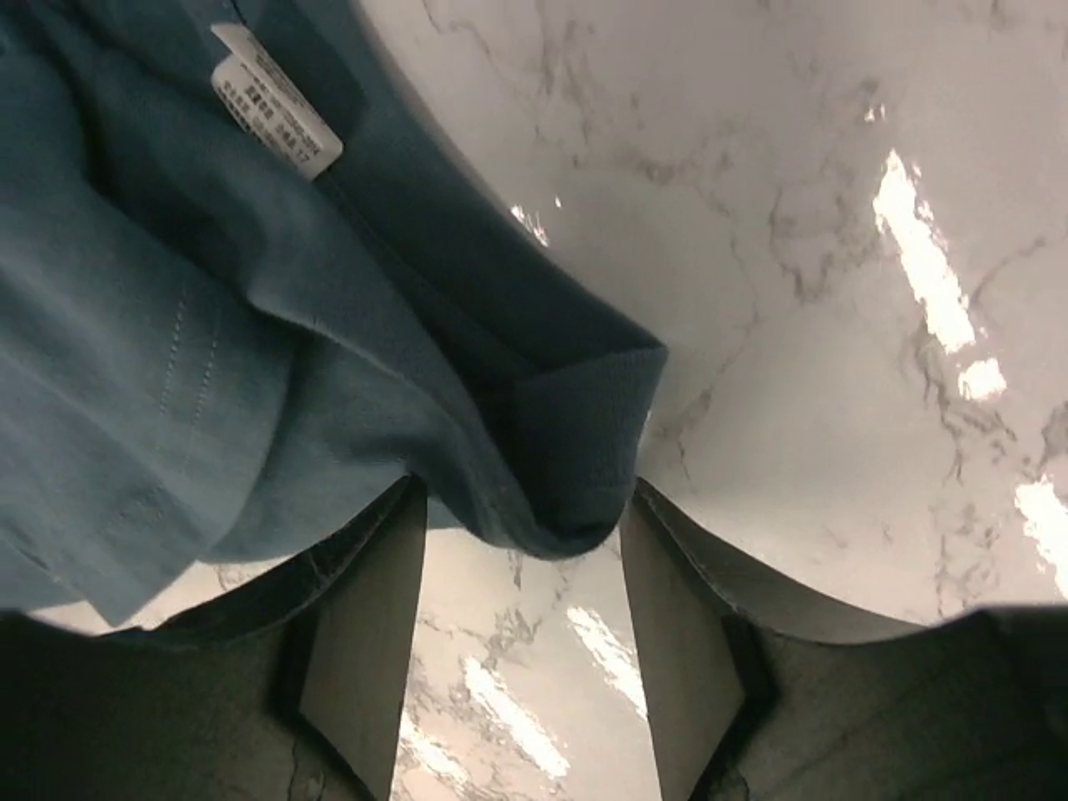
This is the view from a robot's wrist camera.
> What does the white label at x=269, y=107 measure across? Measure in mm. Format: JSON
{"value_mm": 13}
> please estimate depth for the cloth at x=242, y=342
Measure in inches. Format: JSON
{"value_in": 5.6}
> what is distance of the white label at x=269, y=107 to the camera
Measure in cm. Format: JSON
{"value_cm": 11.9}
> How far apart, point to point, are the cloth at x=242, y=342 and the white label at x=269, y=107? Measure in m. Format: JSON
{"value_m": 0.049}
